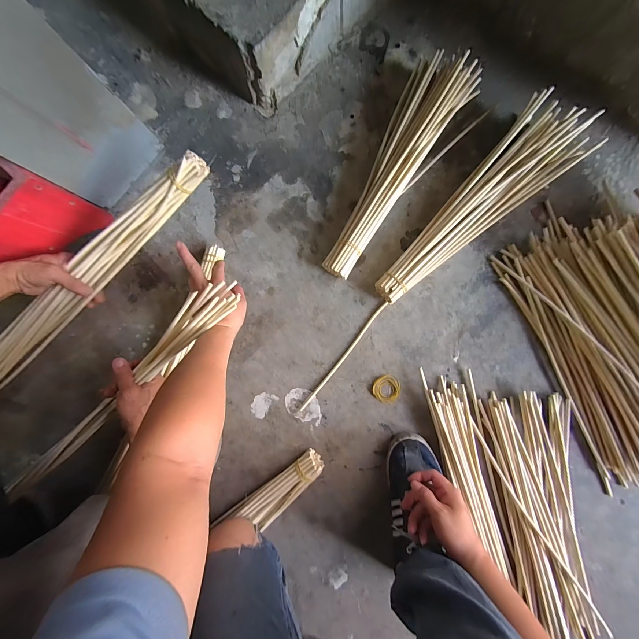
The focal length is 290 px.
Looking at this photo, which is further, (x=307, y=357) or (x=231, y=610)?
(x=307, y=357)

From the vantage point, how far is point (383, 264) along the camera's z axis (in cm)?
59.9

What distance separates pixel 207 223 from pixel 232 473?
526 millimetres

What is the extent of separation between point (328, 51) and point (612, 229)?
0.620 metres

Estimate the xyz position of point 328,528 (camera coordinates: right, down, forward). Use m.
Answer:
(0.019, 0.423, 0.592)

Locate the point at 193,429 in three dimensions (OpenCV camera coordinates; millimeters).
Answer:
(-125, 109, 292)

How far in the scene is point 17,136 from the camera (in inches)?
16.86

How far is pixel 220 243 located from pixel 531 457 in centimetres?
74.1

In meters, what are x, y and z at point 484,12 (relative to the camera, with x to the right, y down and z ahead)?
(0.332, -0.616, 0.588)

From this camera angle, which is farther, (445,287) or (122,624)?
(445,287)

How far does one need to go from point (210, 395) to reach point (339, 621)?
0.591m

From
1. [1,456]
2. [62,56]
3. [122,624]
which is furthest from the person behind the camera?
[1,456]

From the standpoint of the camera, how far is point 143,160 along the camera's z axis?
1.996 feet

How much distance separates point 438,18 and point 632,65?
1.168 feet

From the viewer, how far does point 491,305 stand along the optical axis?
58.4 centimetres

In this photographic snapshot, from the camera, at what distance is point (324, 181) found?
0.607 metres

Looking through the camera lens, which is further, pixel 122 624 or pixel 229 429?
pixel 229 429

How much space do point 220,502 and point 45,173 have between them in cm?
68.1

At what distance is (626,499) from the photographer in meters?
0.560

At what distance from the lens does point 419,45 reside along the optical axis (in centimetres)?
59.9

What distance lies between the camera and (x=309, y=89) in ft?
2.014

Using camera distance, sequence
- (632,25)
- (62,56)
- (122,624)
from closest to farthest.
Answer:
(122,624)
(62,56)
(632,25)

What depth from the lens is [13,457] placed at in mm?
627
